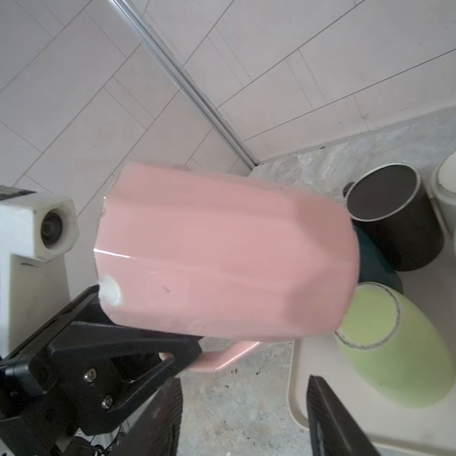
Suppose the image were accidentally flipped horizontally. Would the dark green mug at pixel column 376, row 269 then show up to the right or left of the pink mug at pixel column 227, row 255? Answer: Left.
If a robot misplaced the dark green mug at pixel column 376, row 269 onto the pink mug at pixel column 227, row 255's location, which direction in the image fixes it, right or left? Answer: Right.
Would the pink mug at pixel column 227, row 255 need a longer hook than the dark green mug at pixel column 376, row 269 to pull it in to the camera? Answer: No.
